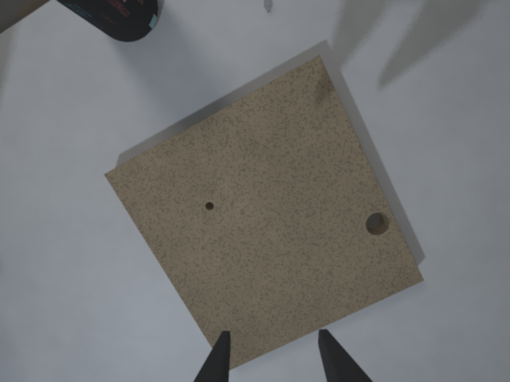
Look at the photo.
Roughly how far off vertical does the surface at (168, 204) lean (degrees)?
90

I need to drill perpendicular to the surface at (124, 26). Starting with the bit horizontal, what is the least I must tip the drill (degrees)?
0

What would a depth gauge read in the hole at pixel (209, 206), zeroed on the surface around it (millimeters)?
8

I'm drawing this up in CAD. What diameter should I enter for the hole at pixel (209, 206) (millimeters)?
7

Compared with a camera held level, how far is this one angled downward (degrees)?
80

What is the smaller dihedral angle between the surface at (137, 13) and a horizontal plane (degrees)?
90

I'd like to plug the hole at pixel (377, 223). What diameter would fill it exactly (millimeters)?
20

